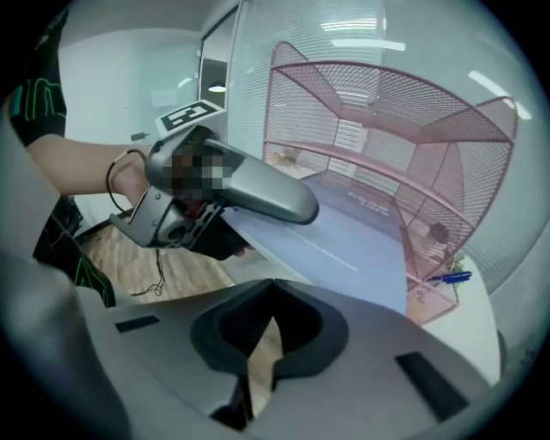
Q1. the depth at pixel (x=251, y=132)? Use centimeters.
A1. 85

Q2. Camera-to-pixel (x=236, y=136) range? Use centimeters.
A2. 96

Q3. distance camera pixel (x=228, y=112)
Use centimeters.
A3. 91

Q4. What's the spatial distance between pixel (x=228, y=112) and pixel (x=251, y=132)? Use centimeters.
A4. 38

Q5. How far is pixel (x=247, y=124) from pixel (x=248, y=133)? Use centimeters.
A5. 7

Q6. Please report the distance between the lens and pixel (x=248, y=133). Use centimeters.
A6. 87

